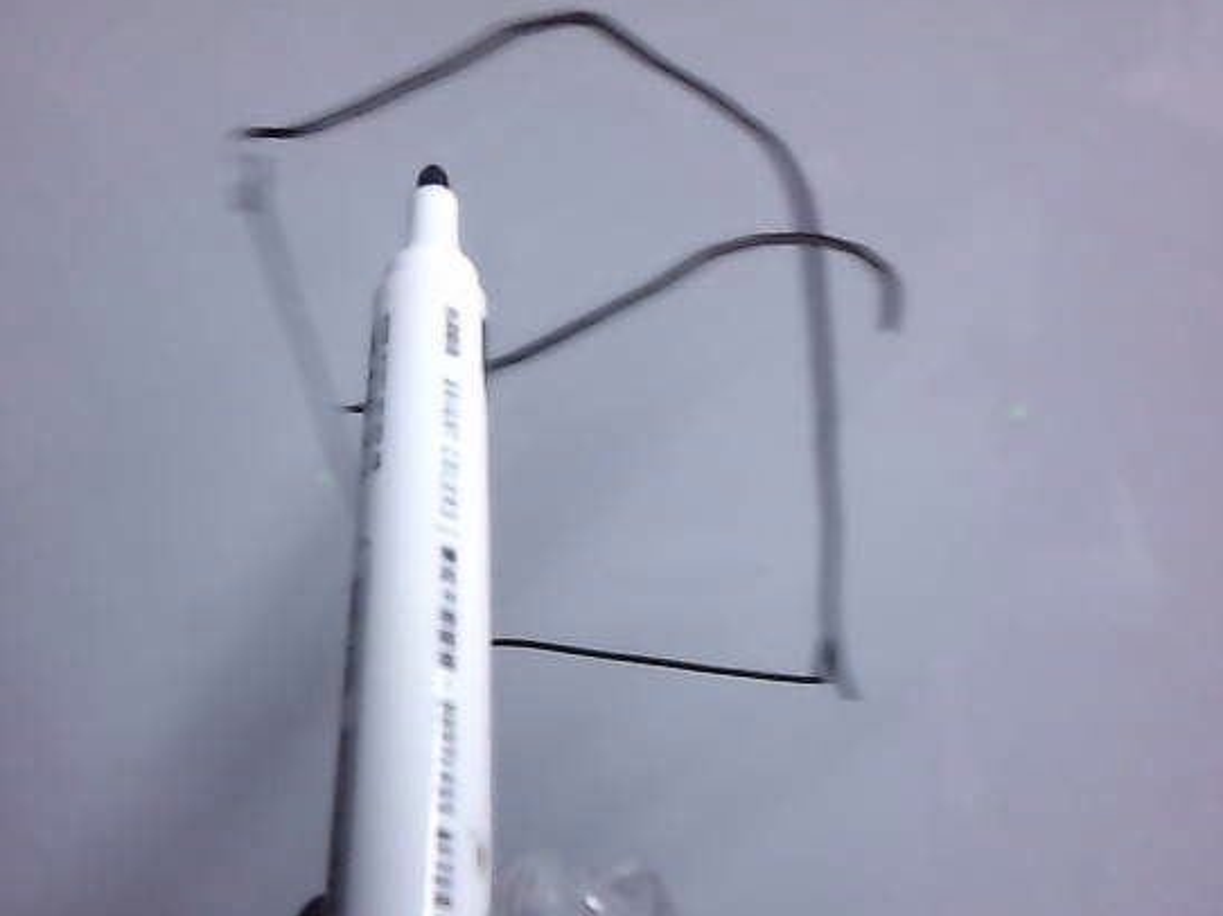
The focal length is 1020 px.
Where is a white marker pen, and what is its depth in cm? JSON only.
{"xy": [409, 862], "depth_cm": 8.9}
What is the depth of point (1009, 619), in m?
0.235
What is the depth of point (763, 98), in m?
0.196
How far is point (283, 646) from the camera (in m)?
0.308
